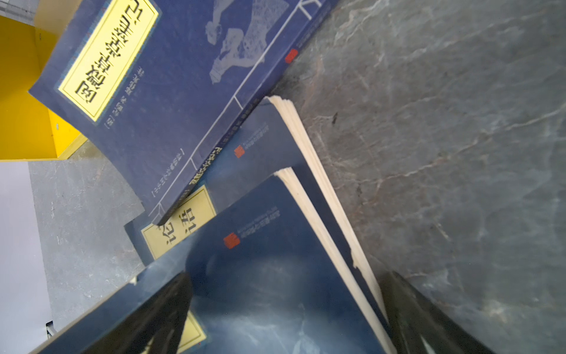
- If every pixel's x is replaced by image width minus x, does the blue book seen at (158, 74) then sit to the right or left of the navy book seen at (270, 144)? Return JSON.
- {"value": "right"}
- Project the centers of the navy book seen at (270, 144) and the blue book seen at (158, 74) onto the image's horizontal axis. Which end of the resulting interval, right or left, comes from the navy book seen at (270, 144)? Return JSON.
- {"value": "right"}
